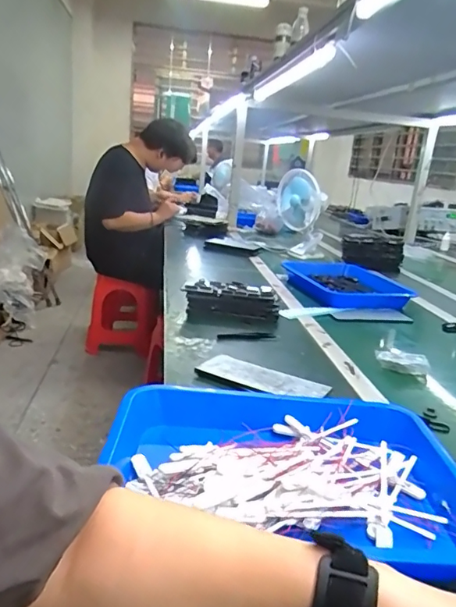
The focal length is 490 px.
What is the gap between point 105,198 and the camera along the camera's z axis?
2224 millimetres

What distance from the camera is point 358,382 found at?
0.790m

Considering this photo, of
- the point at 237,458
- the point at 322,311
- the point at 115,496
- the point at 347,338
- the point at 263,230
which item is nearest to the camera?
the point at 115,496

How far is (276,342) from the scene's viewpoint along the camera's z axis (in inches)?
36.51

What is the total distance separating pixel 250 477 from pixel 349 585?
20.4cm

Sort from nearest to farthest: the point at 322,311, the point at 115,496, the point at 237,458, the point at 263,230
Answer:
1. the point at 115,496
2. the point at 237,458
3. the point at 322,311
4. the point at 263,230

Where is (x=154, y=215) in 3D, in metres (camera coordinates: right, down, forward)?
(-0.338, -0.407, 2.253)

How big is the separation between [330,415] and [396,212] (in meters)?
1.923

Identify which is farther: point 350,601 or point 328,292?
point 328,292

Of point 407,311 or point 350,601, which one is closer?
point 350,601

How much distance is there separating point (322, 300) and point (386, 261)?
1.508 feet

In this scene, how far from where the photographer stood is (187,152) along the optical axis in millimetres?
2263

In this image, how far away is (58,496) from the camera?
298 millimetres

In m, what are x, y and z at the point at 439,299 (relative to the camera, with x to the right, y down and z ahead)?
(0.601, -0.012, 1.384)

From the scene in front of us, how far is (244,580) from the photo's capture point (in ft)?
0.978

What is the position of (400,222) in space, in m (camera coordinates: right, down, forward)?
(0.812, -0.379, 2.281)

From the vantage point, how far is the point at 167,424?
60.5 centimetres

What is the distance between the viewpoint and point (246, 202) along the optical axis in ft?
8.057

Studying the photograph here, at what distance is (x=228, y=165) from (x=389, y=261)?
1.400 m

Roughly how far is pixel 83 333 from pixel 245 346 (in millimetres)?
1945

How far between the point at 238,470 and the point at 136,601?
0.659 feet

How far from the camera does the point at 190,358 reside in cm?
81.6
